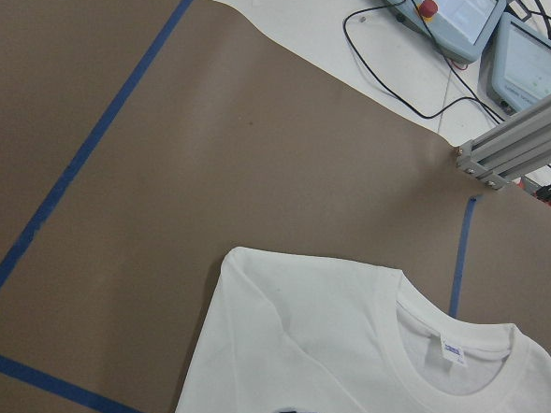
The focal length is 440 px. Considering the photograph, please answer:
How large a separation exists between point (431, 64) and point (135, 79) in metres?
0.538

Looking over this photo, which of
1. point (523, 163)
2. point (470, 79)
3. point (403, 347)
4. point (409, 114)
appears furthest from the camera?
point (470, 79)

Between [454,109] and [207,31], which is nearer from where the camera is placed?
[207,31]

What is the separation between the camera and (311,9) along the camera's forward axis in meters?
0.687

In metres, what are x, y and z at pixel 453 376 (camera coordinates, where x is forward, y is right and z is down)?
(0.436, 0.177, 0.169)

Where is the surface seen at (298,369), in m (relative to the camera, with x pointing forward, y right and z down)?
(0.380, 0.020, 0.142)

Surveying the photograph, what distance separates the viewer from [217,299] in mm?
373

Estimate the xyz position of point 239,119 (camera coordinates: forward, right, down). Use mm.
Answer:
(444, -36, -89)

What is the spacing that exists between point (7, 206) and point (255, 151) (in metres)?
0.223

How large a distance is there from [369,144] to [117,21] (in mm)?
296

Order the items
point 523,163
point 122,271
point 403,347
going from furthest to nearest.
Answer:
point 523,163, point 403,347, point 122,271

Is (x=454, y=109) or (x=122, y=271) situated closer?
(x=122, y=271)

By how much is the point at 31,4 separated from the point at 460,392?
1.826 feet

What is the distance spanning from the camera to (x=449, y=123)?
71.9 cm

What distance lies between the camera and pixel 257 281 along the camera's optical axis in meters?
0.393

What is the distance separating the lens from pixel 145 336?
34.3 centimetres

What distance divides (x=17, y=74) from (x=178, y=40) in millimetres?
155

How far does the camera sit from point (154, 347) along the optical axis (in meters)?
0.343

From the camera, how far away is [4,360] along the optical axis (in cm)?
30.3

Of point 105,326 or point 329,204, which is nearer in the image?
point 105,326

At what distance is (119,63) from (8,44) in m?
0.093

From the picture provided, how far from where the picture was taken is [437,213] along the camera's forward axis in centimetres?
50.2

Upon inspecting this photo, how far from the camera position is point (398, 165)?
0.504 m
